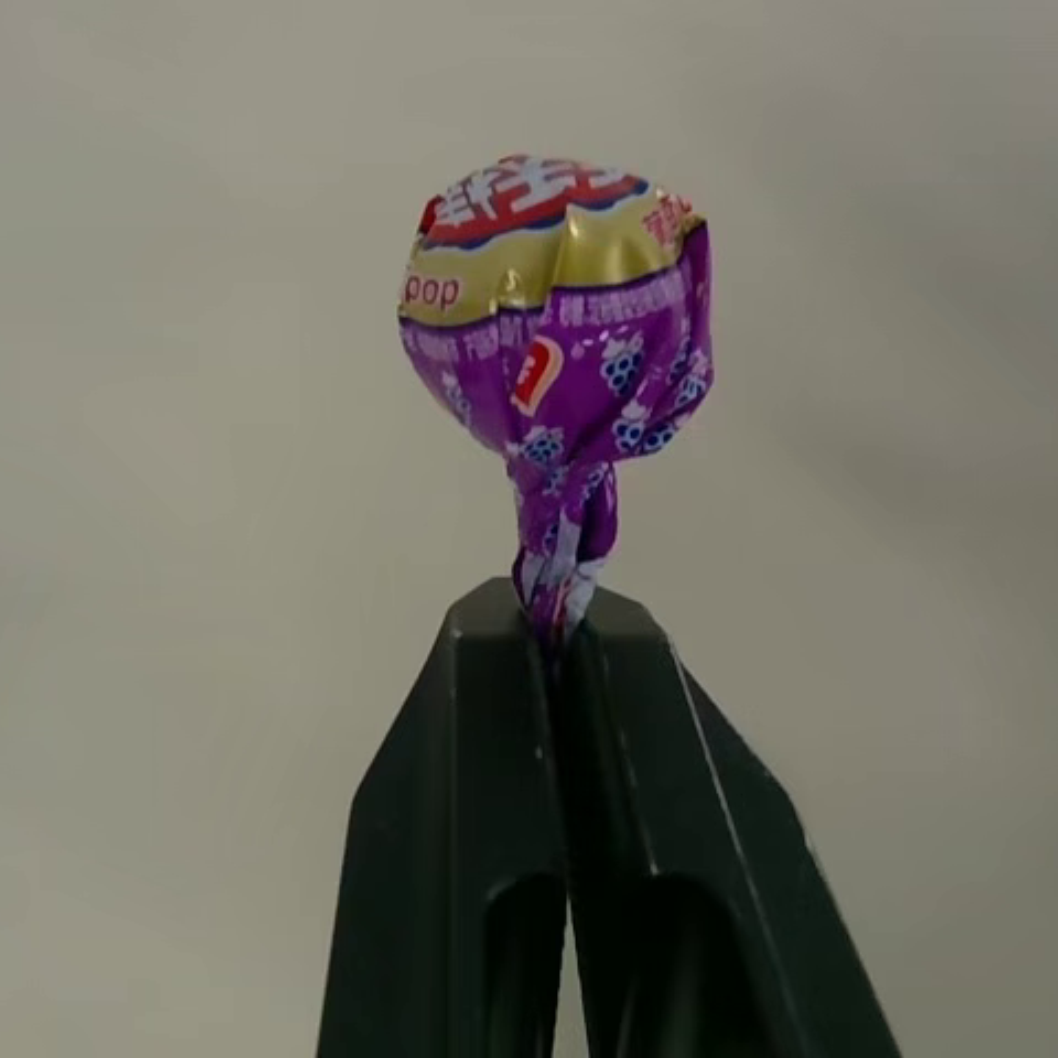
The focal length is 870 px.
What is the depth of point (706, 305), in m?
0.080
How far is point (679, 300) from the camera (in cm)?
7.7
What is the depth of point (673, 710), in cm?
7.0
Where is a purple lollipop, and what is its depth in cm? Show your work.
Pixel: (549, 309)
Opposite edges: (467, 426), (711, 313)
Apparent size = sqrt((711 - 467)^2 + (426 - 313)^2) = 269 px
Real size ≈ 2.5 cm
Depth = focal length * real size / apparent size = 870 * 2.5 / 269 = 8.1 cm
